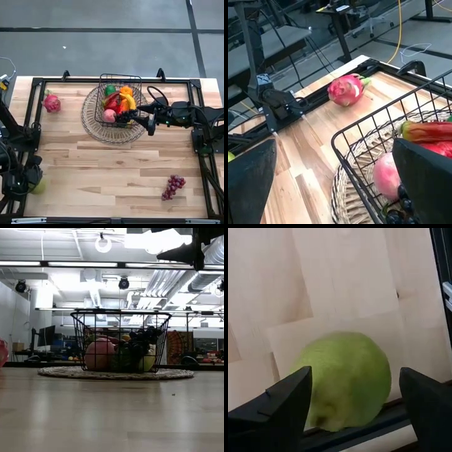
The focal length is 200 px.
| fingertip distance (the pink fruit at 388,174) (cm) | 24 |
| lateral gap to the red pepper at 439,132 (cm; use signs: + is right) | 18 |
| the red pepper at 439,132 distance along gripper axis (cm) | 19 |
